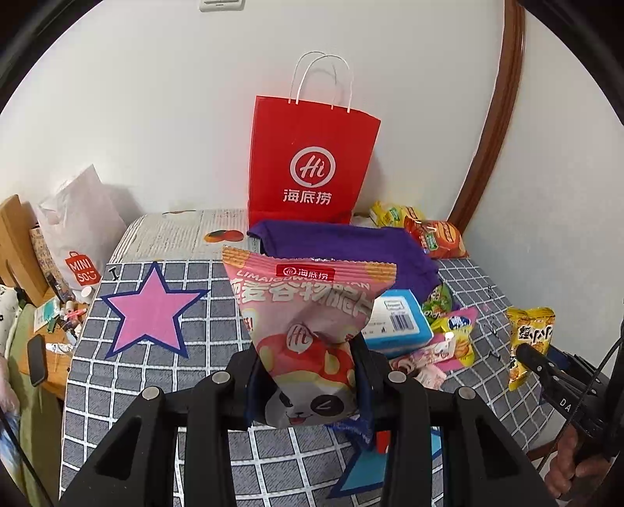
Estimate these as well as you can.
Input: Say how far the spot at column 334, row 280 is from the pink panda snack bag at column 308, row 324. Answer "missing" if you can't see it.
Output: 0.021 metres.
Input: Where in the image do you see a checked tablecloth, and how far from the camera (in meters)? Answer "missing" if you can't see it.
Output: column 129, row 390, 0.197 metres
